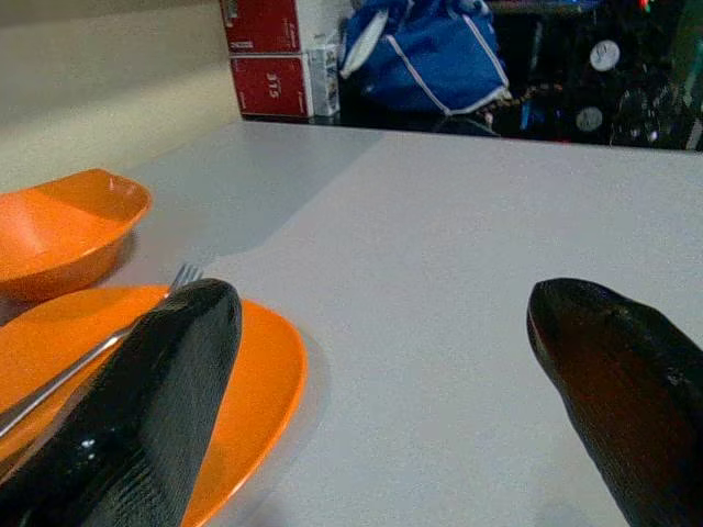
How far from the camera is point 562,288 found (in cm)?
9.1

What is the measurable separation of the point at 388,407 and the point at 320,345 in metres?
0.064

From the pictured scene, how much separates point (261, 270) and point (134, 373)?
31.4 centimetres

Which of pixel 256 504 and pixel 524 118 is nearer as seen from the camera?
pixel 256 504

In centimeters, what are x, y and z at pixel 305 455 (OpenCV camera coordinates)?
(-2.3, 9.8, 22.2)

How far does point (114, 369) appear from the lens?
0.208 ft

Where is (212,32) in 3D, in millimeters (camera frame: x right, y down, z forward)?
(-237, -387, 755)

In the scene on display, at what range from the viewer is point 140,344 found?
68mm

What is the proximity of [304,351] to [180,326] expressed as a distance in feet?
0.651

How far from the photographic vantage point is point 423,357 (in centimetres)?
27.4

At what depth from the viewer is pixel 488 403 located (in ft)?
0.792

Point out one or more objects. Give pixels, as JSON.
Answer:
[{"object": "orange plate", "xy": [254, 374]}]

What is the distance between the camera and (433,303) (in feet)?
1.043

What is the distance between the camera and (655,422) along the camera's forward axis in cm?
6.5

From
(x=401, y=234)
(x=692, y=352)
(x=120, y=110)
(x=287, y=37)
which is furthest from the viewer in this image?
(x=287, y=37)

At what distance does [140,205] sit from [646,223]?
44.4 cm

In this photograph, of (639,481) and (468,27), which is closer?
(639,481)

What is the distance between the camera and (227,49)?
0.789 metres
